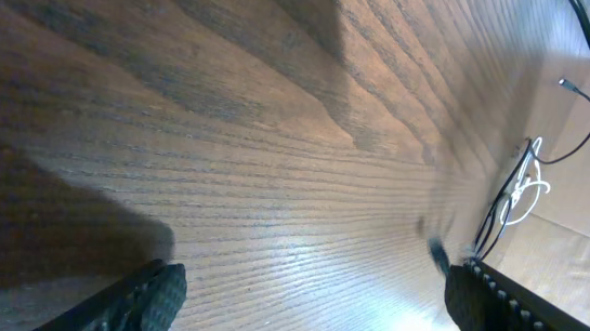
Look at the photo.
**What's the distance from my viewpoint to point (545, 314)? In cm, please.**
6.5 centimetres.

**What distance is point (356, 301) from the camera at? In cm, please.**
22.5 centimetres.

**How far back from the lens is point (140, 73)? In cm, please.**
7.7 centimetres.

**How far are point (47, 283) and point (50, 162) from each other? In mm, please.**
29 millimetres.

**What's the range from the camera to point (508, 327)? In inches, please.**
2.8 inches.

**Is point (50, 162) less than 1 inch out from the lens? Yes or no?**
No.

